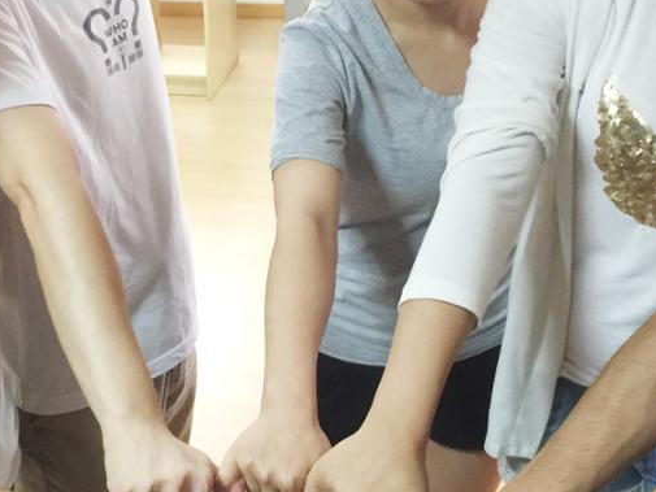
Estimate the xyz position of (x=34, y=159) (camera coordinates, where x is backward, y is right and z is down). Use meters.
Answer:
(-1.09, -0.31, -0.09)

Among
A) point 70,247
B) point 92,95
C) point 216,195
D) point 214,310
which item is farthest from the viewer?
point 216,195

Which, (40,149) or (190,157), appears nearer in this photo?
(40,149)

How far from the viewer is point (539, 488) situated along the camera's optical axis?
1.02 meters

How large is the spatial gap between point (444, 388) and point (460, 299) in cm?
40

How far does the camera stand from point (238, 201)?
3.69 metres

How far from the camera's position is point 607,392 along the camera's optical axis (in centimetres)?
103

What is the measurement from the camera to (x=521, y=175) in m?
1.12

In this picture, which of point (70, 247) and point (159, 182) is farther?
point (159, 182)

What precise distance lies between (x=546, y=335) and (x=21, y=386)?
2.19 ft

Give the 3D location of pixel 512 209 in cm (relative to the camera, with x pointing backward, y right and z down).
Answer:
(-113, 19, -4)

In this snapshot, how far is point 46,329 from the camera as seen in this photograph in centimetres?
132

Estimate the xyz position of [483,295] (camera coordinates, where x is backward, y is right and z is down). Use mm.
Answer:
(-1108, 158, 50)

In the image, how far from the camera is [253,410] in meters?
2.66

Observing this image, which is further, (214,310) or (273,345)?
(214,310)

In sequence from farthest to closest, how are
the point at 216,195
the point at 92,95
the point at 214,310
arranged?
the point at 216,195 > the point at 214,310 > the point at 92,95

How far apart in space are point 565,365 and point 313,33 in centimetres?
50

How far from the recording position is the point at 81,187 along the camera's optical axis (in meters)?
1.11

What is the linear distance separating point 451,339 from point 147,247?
497 mm

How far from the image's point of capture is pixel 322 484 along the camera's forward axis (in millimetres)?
1086

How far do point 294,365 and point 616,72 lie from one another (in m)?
0.46

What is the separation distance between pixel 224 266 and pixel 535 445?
2.09 meters

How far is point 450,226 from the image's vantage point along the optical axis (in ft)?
3.64
